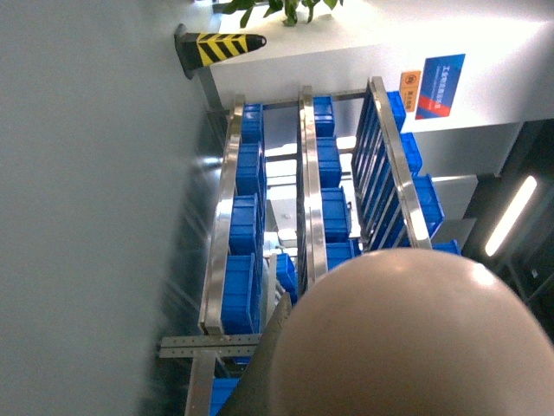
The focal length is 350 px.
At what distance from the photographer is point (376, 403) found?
72 millimetres

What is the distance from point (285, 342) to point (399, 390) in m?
0.030

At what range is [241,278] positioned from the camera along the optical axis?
1812mm

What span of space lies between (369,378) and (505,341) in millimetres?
30

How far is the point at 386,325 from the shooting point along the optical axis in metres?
0.079

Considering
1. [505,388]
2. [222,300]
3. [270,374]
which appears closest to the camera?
[505,388]

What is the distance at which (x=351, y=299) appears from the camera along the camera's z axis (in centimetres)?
8.6

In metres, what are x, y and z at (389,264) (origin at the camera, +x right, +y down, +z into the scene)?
(0.027, 0.012, 0.091)

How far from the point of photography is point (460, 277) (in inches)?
3.35

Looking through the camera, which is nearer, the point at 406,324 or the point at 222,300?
the point at 406,324

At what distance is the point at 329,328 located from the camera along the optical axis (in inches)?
3.29

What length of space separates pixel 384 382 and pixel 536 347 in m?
0.034

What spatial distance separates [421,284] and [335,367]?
0.029m

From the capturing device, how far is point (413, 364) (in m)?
0.073

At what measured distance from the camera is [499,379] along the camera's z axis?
0.071 m

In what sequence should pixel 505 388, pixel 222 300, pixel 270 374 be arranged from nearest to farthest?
pixel 505 388 → pixel 270 374 → pixel 222 300

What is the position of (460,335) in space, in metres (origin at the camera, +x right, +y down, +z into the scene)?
(0.038, 0.025, 0.076)

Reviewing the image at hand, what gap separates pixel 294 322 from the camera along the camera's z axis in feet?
0.299

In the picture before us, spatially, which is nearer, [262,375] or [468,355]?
[468,355]

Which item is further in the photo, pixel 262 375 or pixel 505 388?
pixel 262 375

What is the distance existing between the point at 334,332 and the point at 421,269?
0.088 feet

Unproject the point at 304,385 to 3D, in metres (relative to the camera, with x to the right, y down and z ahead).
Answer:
(0.005, 0.038, 0.080)

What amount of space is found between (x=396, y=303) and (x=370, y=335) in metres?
0.010
